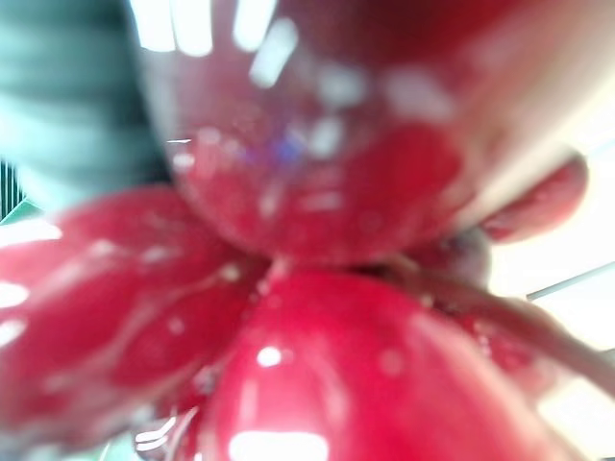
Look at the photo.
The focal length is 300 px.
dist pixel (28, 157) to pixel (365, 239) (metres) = 0.06
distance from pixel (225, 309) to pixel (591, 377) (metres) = 0.08
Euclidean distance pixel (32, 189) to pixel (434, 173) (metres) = 0.08
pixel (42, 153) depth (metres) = 0.05
